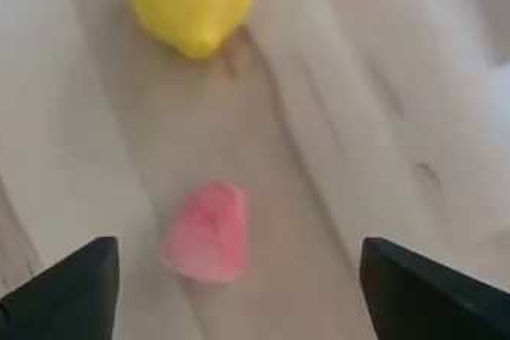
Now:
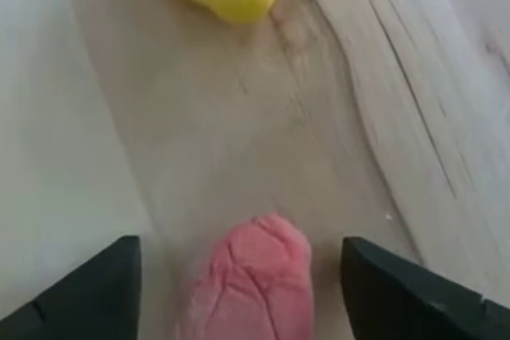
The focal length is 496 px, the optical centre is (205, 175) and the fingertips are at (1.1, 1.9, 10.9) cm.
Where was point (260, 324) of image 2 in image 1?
[212, 242]
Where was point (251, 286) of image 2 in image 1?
[207, 221]
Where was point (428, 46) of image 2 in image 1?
[330, 69]
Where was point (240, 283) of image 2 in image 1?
[201, 219]
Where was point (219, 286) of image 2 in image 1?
[187, 222]
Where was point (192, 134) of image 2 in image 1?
[169, 134]
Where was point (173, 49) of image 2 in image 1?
[157, 76]
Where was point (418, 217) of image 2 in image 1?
[323, 182]
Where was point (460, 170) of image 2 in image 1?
[352, 151]
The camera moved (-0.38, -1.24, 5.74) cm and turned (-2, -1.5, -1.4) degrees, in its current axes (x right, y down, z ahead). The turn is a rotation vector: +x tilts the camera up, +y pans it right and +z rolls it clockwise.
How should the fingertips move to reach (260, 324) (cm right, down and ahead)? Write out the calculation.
In image 1: (212, 242)
Lens distortion: small
Corrected for the turn = (212, 242) rotated by (2, 1.5, 1.4) degrees = (224, 225)
Parallax in y = 225 − 324 = -99 px
Pixels from centre = 225 − 175 = 50 px
Depth = (focal length × move down − pixels from centre × move ahead) / parallax = (496 × (-1.24) − 50 × 5.74) / (-99) = (-615.04 − 287) / (-99) = -902.04 / (-99) = 9.1 cm
Right of the camera = (x − centre x) × depth / focal length = (260 − 205) × 9.1 / 496 = 1.0 cm
Down from the camera = (y − centre y) × depth / focal length = (324 − 175) × 9.1 / 496 = 2.7 cm
From the fingertips = (right, down, depth) − fingertips = (1.0, 2.7, 9.1) − (1.1, 1.9, 10.9) = (-0.1, 0.8, -1.8) cm
Would the fingertips close on that exact spot? yes
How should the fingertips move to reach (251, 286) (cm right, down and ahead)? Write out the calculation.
In image 1: (207, 221)
Lens distortion: small
Corrected for the turn = (207, 221) rotated by (2, 1.5, 1.4) degrees = (219, 204)
Parallax in y = 204 − 286 = -82 px
Pixels from centre = 204 − 175 = 29 px
Depth = (focal length × move down − pixels from centre × move ahead) / parallax = (496 × (-1.24) − 29 × 5.74) / (-82) = (-615.04 − 166.46) / (-82) = -781.5 / (-82) = 9.5 cm
Right of the camera = (x − centre x) × depth / focal length = (251 − 205) × 9.5 / 496 = 0.9 cm
Down from the camera = (y − centre y) × depth / focal length = (286 − 175) × 9.5 / 496 = 2.1 cm
From the fingertips = (right, down, depth) − fingertips = (0.9, 2.1, 9.5) − (1.1, 1.9, 10.9) = (-0.2, 0.2, -1.4) cm
Would the fingertips close on that exact spot? yes
